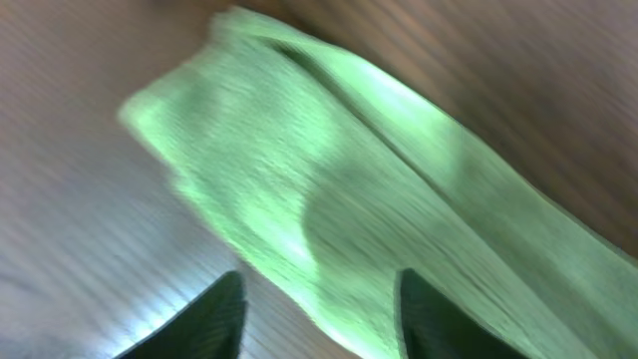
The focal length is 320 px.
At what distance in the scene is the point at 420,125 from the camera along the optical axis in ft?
0.592

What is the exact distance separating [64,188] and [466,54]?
0.772 ft

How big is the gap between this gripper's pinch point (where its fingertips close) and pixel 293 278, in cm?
8.2

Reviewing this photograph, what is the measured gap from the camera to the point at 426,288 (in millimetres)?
78

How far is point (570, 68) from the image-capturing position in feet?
0.607

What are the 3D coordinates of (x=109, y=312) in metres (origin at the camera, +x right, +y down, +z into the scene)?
(-0.110, 0.071, 0.170)

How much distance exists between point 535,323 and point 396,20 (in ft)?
0.609

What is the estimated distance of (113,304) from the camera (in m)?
0.170

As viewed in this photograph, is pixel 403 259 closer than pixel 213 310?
No

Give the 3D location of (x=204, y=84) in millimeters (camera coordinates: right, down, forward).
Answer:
(-62, -52, 179)

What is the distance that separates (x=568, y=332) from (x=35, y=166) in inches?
11.99

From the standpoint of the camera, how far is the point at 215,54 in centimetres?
18.0

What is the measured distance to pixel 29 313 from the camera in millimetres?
169

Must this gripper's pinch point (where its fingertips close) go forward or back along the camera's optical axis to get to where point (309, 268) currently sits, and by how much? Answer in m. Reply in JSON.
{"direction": "forward", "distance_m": 0.079}

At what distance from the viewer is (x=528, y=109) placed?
0.183 m

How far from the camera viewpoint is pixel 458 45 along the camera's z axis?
0.604ft

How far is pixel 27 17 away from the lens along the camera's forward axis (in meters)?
0.179

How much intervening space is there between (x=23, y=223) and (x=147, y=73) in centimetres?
10.4

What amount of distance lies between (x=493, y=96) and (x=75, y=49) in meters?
0.237

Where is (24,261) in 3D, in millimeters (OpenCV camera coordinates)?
(-155, 45, 170)

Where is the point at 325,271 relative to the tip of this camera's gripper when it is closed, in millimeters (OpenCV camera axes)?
(5, 16, 79)

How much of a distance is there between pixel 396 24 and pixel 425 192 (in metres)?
0.097

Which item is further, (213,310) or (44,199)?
(44,199)

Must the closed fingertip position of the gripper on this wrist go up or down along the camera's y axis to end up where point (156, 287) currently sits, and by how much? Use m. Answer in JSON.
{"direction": "down", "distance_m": 0.024}

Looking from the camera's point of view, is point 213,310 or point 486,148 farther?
point 486,148
